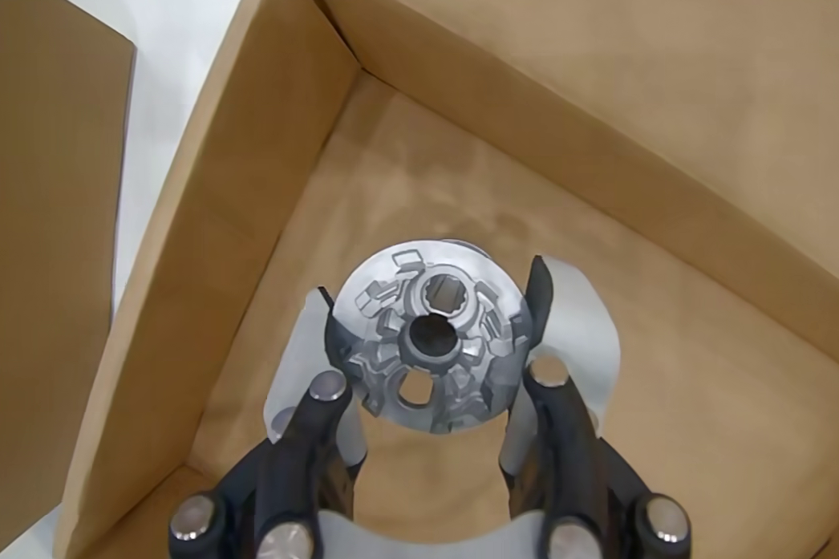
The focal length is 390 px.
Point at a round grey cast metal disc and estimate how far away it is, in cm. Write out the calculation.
Location: (432, 307)
Endpoints: (404, 243), (466, 427)
Size in pixels = sqrt((466 - 404)**2 + (427 - 243)**2) = 194 px
Actual size ~ 5.5 cm
Distance from the camera = focal length * actual size / size in pixels = 390 * 5.5 / 194 = 11.1 cm
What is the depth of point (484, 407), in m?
0.11
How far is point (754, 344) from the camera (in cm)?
17.7
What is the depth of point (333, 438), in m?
0.08
